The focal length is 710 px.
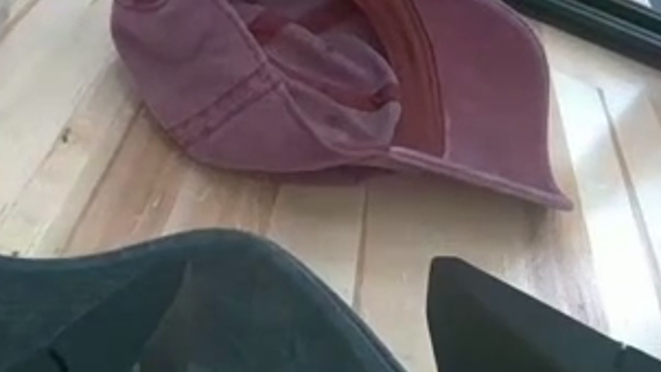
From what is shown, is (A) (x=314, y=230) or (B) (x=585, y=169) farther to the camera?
(B) (x=585, y=169)

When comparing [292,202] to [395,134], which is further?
[395,134]

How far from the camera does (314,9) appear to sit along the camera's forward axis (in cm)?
44.6

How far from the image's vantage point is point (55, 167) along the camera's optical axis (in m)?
0.304

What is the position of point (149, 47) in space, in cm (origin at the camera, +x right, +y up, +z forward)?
(-8.6, 6.6, 32.6)

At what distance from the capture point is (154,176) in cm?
32.4

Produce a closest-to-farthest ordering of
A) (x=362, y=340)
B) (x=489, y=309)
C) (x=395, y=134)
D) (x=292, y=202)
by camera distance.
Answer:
(x=489, y=309) → (x=362, y=340) → (x=292, y=202) → (x=395, y=134)

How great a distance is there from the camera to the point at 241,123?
12.81 inches

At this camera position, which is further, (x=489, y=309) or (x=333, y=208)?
(x=333, y=208)

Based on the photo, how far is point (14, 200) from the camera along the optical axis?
0.929 ft

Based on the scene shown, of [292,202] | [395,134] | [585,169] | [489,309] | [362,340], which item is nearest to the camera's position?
[489,309]

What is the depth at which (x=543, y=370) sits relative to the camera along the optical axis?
0.250 ft

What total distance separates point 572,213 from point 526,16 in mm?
240

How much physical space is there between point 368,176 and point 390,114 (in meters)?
0.057

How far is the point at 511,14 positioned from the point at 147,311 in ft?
1.286

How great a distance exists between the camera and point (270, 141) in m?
0.328

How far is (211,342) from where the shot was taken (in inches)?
9.34

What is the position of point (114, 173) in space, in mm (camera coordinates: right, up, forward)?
(-98, 5, 314)

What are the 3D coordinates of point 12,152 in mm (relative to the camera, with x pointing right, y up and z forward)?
(-141, 15, 300)

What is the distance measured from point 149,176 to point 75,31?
4.31 inches

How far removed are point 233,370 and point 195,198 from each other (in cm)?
11.0

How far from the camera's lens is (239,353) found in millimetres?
236

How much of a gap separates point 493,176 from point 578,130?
14.9 cm
